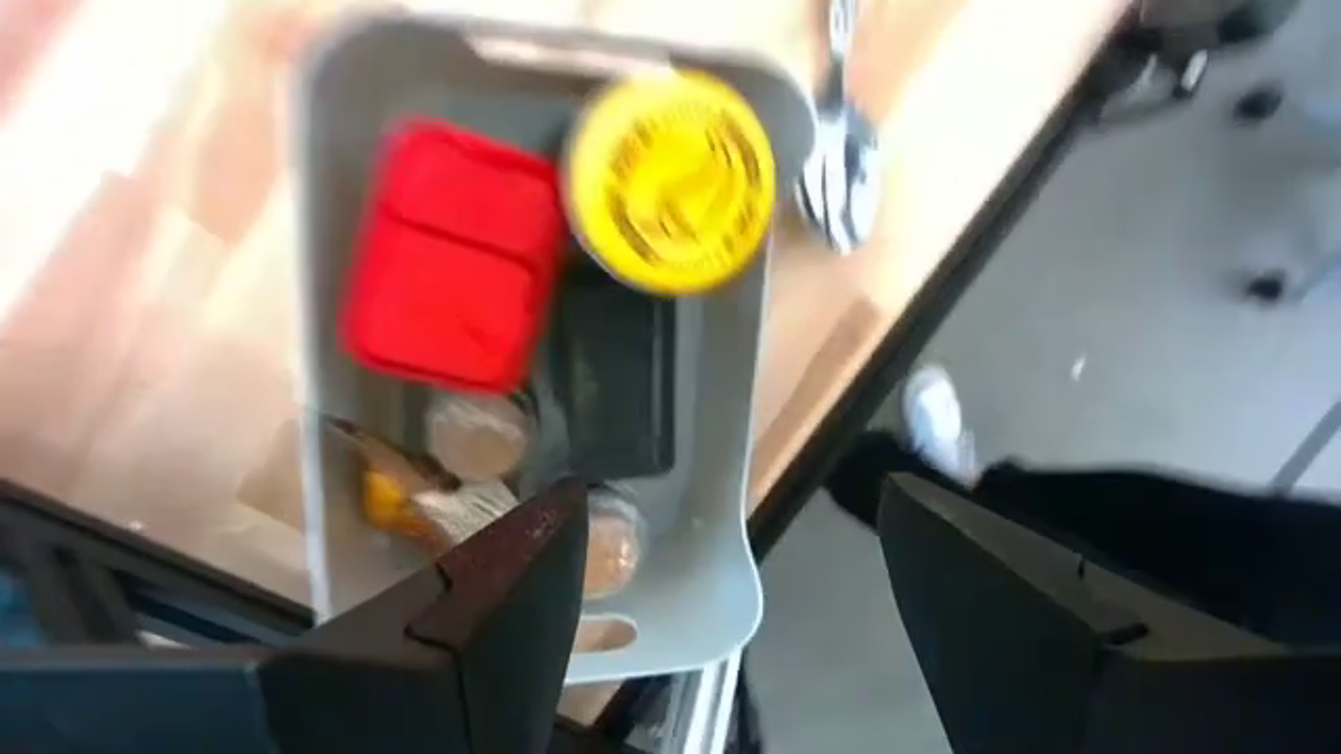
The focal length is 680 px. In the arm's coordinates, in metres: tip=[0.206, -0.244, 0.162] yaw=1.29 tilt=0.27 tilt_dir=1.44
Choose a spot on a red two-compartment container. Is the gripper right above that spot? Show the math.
Red two-compartment container: pixel (464, 233)
Where the gripper would land: (585, 304)
Error right in the image ≈ -0.041 m
Error up in the image ≈ 0.036 m
Image right, in the arm's axes = (cos(yaw), sin(yaw)) = (cos(1.29), sin(1.29)) = (0.277, 0.961)
Image up, in the arm's axes = (-sin(yaw), cos(yaw)) = (-0.961, 0.277)
Move = error right · image right + error up · image up = -0.041 · (0.277, 0.961) + 0.036 · (-0.961, 0.277) = (-0.046, -0.029) m
New position = tip + move = (0.206, -0.244) + (-0.046, -0.029) = (0.160, -0.273) m
Length of the move = √((-0.046)² + (-0.029)²) = 0.054 m
Lined up (within 0.02 m)? 0.054 ≥ 0.02, so no
